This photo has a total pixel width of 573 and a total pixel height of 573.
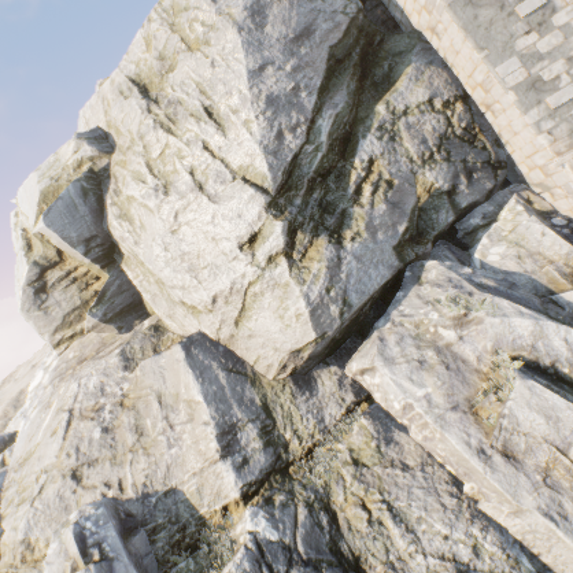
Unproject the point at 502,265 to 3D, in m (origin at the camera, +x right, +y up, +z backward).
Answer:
(5.98, 0.66, -13.13)

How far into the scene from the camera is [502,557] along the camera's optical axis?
9917 millimetres

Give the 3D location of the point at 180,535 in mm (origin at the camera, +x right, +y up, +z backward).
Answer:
(-2763, -6259, -11345)

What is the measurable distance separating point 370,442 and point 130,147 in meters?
13.1

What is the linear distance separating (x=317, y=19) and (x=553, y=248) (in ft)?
32.5

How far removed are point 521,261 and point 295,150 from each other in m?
7.08

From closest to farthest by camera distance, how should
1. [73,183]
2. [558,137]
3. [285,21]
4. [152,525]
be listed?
[152,525]
[558,137]
[285,21]
[73,183]

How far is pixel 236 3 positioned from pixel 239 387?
1221 cm

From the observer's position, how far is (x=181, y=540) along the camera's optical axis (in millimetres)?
11287

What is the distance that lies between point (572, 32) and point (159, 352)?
1527 centimetres

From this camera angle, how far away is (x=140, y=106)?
15334 millimetres

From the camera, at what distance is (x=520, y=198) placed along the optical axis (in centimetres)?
1426

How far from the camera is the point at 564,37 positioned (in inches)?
489

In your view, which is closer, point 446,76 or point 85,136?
point 446,76

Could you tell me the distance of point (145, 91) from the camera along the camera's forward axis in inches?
612

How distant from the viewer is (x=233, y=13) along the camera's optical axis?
1336cm

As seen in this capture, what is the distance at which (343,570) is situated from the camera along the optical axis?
10.1 m

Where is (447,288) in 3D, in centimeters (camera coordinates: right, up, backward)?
(425, 0, -1243)

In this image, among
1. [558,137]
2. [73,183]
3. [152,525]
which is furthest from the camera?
[73,183]

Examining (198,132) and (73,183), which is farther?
(73,183)

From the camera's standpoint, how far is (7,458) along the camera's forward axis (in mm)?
16428

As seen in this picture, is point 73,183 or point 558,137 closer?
point 558,137

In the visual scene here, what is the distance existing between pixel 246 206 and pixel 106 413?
27.5ft
